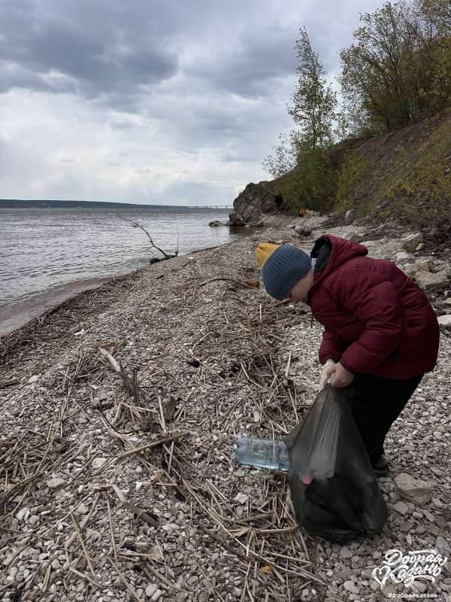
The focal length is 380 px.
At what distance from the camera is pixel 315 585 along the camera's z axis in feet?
7.38

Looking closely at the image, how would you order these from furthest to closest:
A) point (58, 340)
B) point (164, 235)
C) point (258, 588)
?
point (164, 235)
point (58, 340)
point (258, 588)

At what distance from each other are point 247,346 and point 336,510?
9.27 feet

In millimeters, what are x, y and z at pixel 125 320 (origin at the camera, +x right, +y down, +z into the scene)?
(-1822, 362, 6867)

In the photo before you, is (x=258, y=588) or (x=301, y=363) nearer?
(x=258, y=588)

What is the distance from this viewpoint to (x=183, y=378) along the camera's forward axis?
4.34 m

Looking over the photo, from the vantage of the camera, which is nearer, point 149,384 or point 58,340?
point 149,384

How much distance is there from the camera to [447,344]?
481cm

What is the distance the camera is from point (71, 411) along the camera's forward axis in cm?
389

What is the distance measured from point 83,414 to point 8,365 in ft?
11.3

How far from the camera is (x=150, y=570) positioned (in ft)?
7.46

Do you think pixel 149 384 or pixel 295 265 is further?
pixel 149 384

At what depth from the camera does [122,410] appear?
379 centimetres

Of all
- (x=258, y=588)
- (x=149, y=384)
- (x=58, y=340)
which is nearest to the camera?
(x=258, y=588)

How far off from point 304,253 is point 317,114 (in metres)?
30.1

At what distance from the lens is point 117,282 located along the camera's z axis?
13203mm

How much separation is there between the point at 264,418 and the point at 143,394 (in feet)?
4.32

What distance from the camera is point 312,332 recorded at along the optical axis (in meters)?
5.55

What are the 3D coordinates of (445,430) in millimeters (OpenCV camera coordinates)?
(1945, 1140, 3346)

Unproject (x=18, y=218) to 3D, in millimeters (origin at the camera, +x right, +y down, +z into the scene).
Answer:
(-42640, -16948, 77875)

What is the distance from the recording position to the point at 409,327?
237 centimetres

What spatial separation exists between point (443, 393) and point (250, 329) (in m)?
2.67

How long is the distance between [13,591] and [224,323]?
414 centimetres
